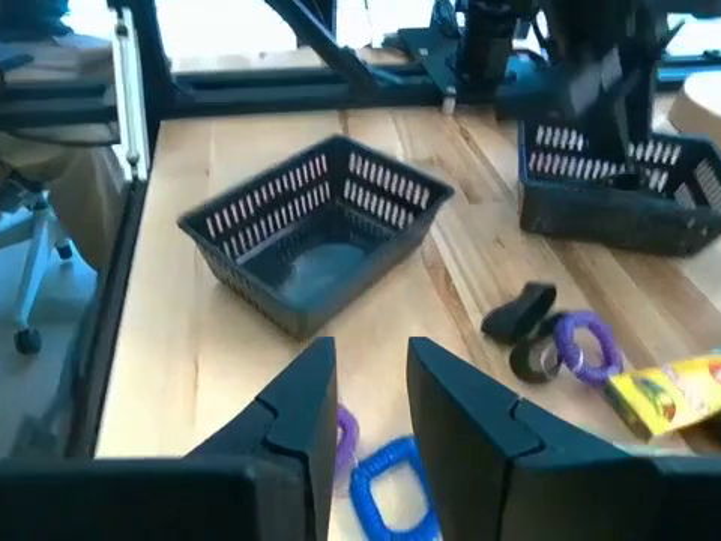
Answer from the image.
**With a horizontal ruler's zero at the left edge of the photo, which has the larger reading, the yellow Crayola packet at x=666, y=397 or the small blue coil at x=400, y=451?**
The yellow Crayola packet

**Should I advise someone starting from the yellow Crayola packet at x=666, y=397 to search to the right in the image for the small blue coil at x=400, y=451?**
No

